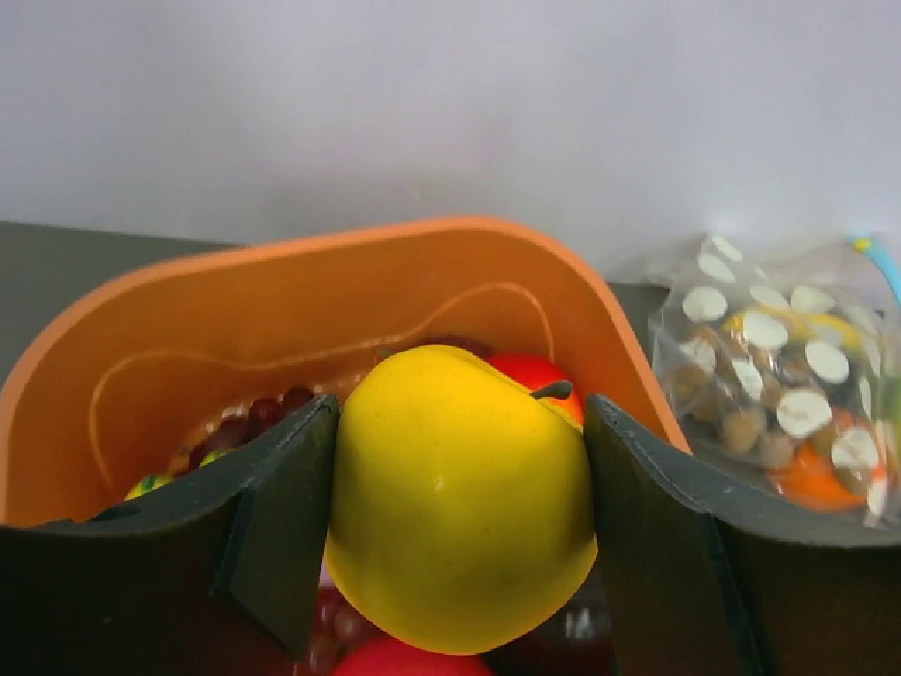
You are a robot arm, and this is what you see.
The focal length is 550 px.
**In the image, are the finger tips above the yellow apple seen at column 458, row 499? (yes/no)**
Yes

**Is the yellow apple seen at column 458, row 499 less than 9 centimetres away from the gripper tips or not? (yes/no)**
Yes

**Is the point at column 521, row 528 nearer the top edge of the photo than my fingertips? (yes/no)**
No

